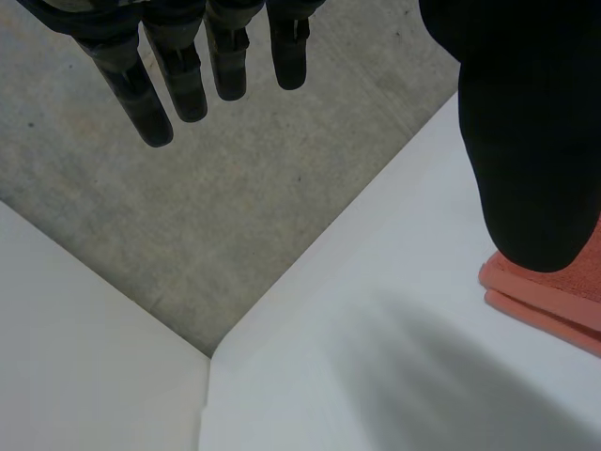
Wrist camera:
Is distance camera to pixel (x=241, y=157) smaller than 13 in?
No

Can you tell how far pixel (x=336, y=413) is from the camera (inches)? Leave out the unit.
12.2

Estimate depth: pixel (x=419, y=209). Use inches. Leave out the unit.
18.1

